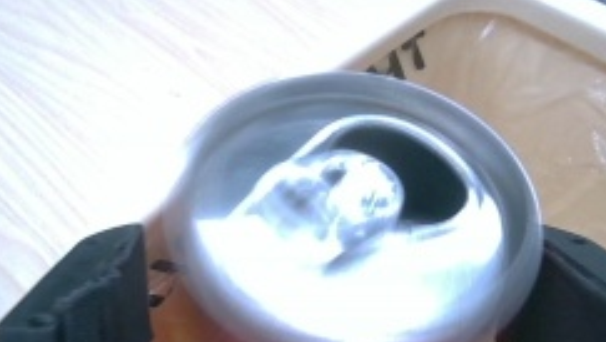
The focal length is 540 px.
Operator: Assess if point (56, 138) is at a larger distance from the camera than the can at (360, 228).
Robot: yes
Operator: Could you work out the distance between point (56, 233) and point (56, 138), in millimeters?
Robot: I'd say 69 millimeters.
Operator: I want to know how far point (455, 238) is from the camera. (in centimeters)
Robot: Estimated at 8.5 centimeters.
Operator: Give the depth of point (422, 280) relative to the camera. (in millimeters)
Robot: That's 81 millimeters.
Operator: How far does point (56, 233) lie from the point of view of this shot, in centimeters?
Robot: It's 27.9 centimeters away.
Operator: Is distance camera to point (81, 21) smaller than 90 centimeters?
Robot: yes
